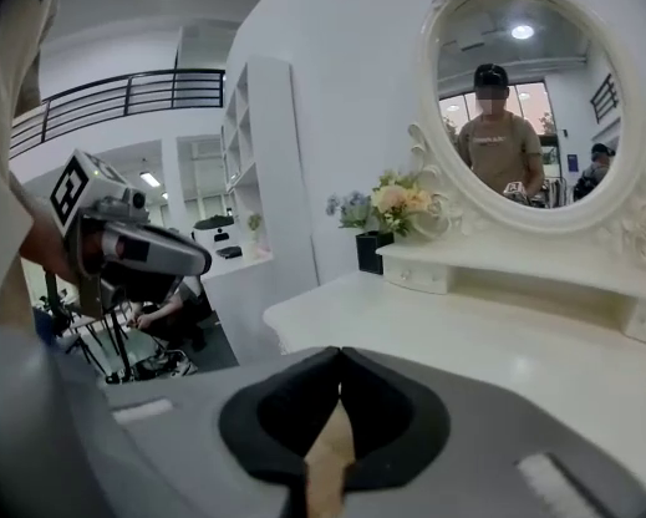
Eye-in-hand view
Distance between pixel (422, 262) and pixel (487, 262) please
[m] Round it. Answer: Roughly 0.14 m
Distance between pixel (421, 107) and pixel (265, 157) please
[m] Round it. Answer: Roughly 0.78 m
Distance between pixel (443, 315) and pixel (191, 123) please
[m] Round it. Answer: Roughly 3.45 m
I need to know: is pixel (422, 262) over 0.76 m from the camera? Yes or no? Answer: No
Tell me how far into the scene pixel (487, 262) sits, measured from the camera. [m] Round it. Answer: Roughly 0.29 m
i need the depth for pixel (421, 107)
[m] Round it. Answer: Roughly 0.37 m
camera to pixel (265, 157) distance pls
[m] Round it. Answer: Roughly 0.90 m
